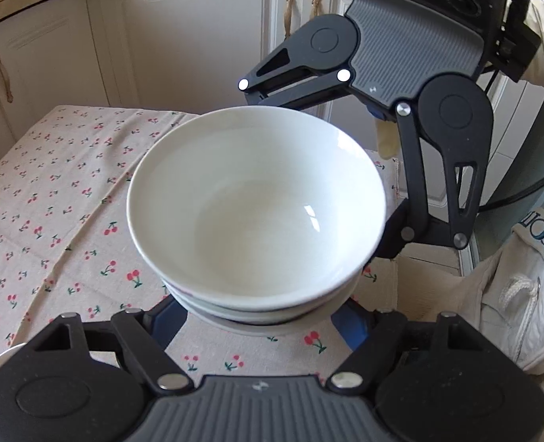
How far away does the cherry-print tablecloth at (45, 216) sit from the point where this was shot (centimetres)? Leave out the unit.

26.1

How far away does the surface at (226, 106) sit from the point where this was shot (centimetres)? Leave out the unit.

78.4

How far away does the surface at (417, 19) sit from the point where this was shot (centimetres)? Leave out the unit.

11.5

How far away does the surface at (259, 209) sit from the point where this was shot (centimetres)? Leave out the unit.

15.9

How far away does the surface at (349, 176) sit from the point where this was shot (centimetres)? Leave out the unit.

13.8

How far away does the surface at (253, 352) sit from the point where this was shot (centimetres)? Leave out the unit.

19.4

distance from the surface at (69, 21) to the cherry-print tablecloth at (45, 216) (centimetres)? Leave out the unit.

68.9

